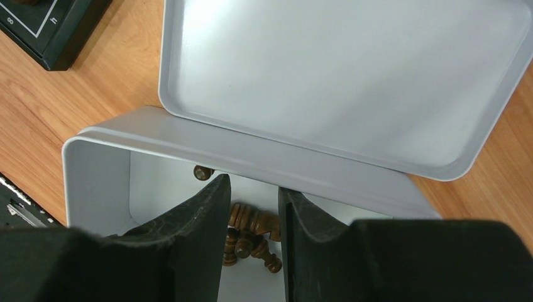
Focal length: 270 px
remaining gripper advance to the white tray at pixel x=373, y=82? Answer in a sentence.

The gripper's remaining advance to be level with the white tray at pixel x=373, y=82 is 4.7 cm.

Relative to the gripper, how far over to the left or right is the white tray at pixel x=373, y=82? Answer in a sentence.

Taken left-right from the claw, the white tray at pixel x=373, y=82 is located 6.8 cm right.

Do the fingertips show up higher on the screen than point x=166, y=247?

Yes.

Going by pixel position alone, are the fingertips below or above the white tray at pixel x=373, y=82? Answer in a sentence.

The fingertips appear below the white tray at pixel x=373, y=82 in the picture.

